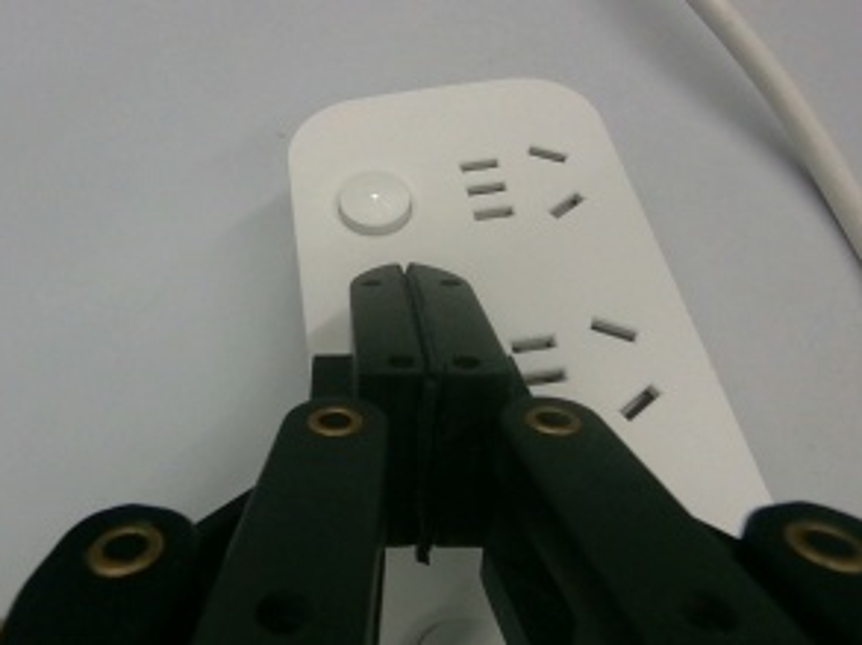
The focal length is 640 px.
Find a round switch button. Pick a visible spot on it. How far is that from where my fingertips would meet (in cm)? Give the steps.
Where the fingertips would meet: at (416, 364), depth ~ 11.2 cm
Round switch button: at (375, 204), depth ~ 13.0 cm
Ahead = object depth - fingertip depth = 13.0 - 11.2 = 1.8 cm
Right of the fingertips ~ -0.7 cm
Down from the fingertips ~ -3.2 cm
Total distance = sqrt(ahead**2 + right**2 + down**2) = sqrt(1.8**2 + (-0.7)**2 + (-3.2)**2) = 3.7 cm
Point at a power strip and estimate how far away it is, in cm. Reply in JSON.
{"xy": [557, 266], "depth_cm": 12.1}
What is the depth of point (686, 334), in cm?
11.2
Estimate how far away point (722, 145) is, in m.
0.173
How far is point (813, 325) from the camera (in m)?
0.145
